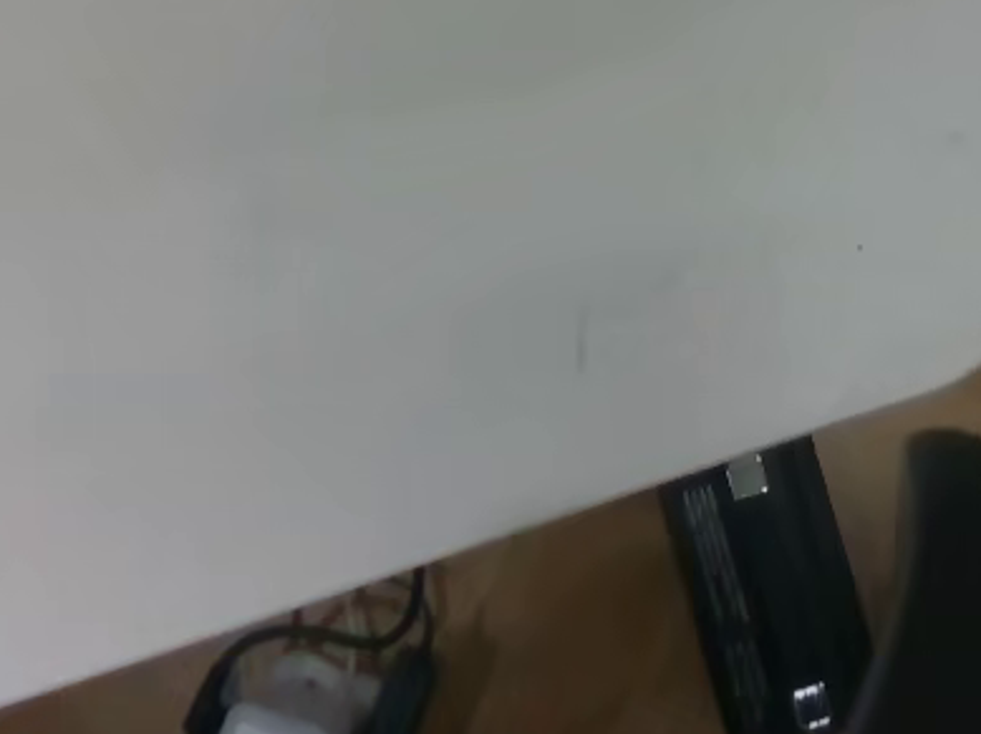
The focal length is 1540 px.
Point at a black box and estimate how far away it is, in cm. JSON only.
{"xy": [762, 588], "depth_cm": 101.4}
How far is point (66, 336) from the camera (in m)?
0.395
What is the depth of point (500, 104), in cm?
40.3
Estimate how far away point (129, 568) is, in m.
0.387
